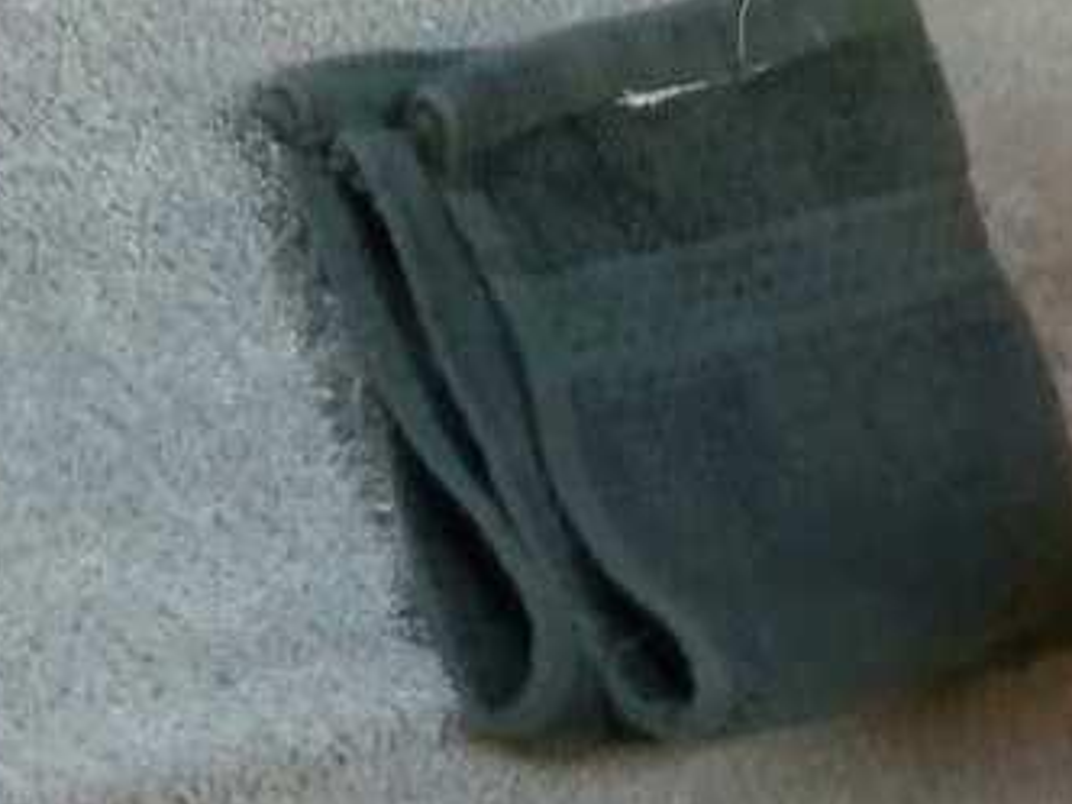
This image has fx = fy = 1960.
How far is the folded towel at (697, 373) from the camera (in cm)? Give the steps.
Physical span ≈ 14.5 cm
Edges: (582, 25), (811, 714)
Span in pixels = √((811 − 582)² + (714 − 25)²) = 726 px
Distance = focal length × physical span / span in pixels = 1960 × 14.5 / 726 = 39.1 cm
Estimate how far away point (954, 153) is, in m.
0.430
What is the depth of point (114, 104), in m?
0.338
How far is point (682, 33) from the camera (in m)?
0.407
